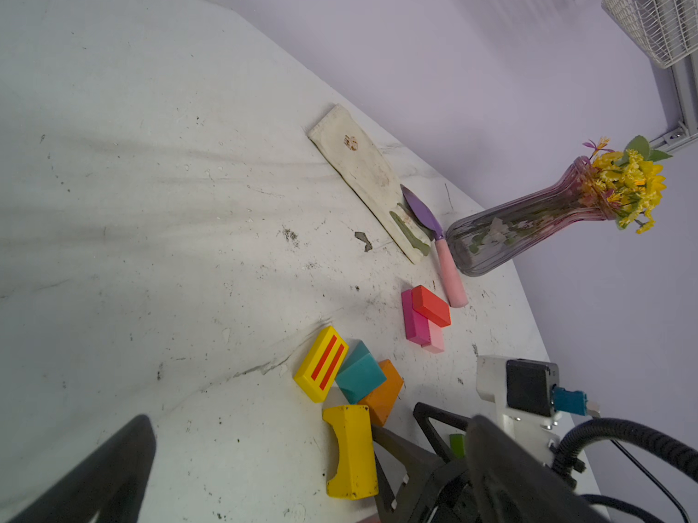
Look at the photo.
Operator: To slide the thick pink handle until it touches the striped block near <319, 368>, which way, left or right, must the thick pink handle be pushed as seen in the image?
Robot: left
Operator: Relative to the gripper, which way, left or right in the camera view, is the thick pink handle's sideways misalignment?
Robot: right
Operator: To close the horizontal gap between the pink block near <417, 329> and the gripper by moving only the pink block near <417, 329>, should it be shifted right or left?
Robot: left
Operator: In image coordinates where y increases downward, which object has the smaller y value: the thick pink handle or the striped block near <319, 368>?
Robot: the thick pink handle
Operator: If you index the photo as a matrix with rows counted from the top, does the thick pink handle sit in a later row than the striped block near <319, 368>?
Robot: no
